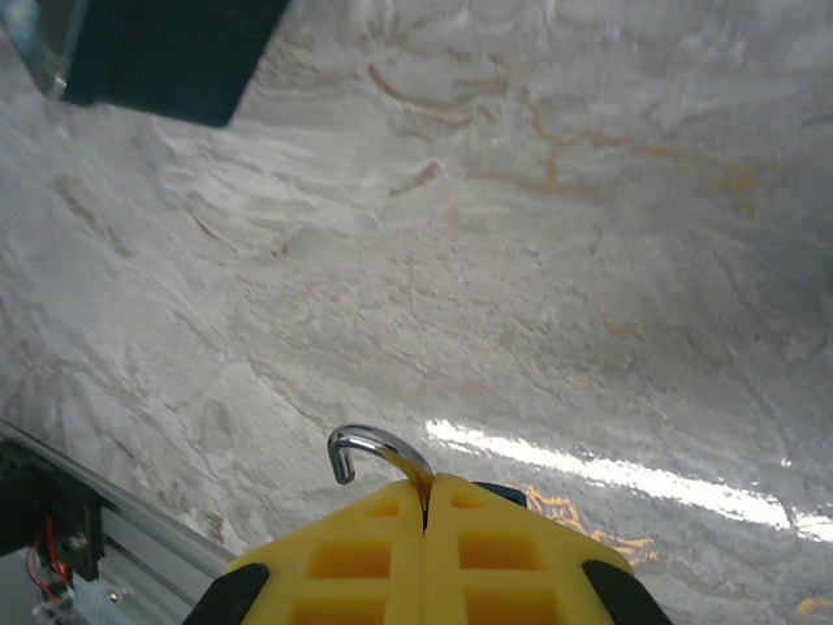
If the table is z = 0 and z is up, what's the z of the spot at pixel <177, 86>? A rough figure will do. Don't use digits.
three centimetres
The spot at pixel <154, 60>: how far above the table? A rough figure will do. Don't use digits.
five centimetres
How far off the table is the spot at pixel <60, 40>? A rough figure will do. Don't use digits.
seven centimetres
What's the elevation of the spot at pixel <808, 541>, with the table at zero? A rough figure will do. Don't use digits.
zero centimetres
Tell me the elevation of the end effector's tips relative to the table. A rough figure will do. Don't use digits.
eight centimetres
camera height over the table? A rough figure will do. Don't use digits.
sixteen centimetres
